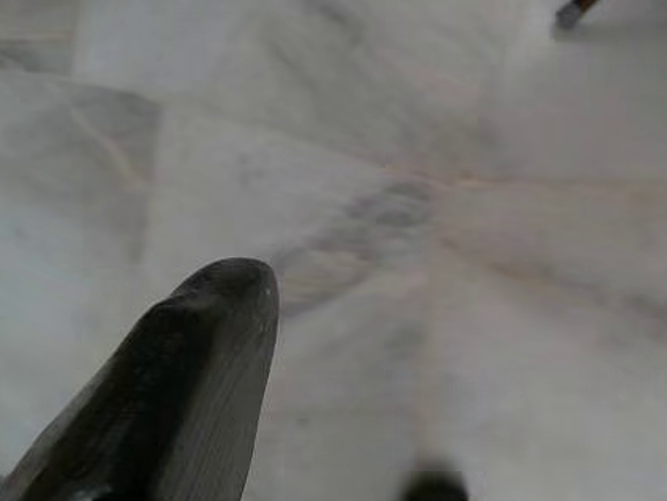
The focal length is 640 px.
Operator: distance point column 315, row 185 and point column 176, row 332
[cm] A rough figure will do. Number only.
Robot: 66
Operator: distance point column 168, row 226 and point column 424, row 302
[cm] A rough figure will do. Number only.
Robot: 31
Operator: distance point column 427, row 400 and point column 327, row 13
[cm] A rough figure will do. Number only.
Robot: 47
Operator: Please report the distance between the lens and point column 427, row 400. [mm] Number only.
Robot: 661
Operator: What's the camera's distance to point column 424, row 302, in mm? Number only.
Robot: 681
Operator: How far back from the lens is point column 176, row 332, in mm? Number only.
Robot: 70
